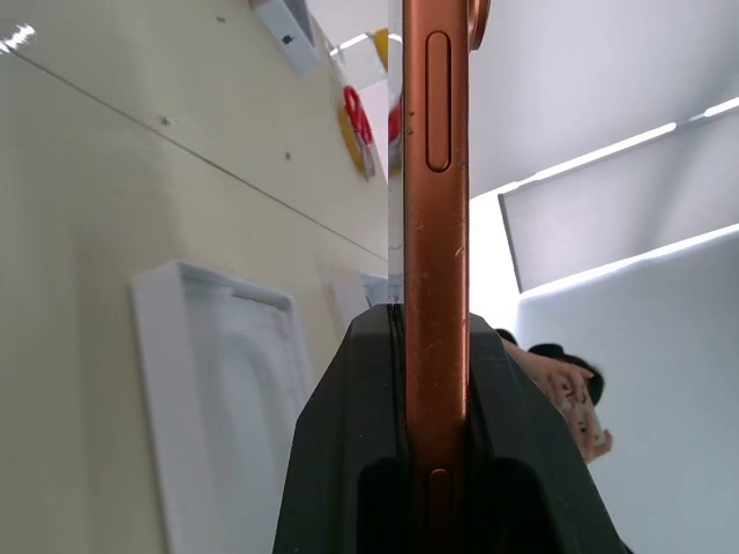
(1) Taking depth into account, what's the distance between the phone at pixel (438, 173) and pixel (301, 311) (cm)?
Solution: Roughly 24.8 centimetres
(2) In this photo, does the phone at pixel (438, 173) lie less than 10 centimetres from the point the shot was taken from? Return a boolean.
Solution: True
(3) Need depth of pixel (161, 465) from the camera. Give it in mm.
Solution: Roughly 156 millimetres
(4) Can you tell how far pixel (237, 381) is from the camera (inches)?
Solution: Roughly 8.2 inches
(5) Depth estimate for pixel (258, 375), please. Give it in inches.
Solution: Roughly 8.9 inches
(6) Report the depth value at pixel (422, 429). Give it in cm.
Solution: Roughly 6.2 centimetres
